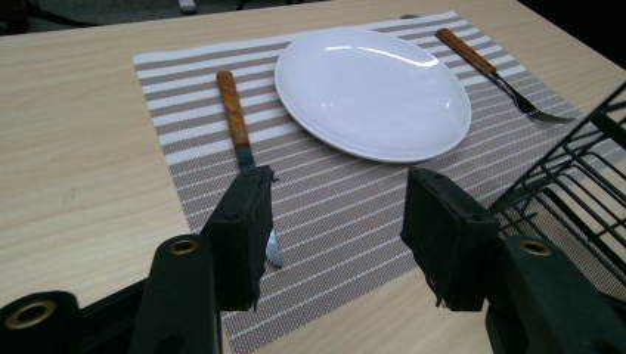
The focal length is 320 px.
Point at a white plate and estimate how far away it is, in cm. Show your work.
Location: (371, 92)
Edges: (278, 59), (467, 130)
Size in pixels = √((467 - 278)² + (130 - 59)²) = 202 px
Physical size ≈ 19.9 cm
Distance = focal length · physical size / size in pixels = 320 · 19.9 / 202 = 31.5 cm
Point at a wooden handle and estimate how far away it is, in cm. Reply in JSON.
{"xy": [445, 33], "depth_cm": 42.8}
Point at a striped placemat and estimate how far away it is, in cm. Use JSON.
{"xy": [337, 193], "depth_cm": 26.1}
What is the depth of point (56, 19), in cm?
137.7
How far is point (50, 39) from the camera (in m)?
0.326
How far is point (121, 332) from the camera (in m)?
0.061
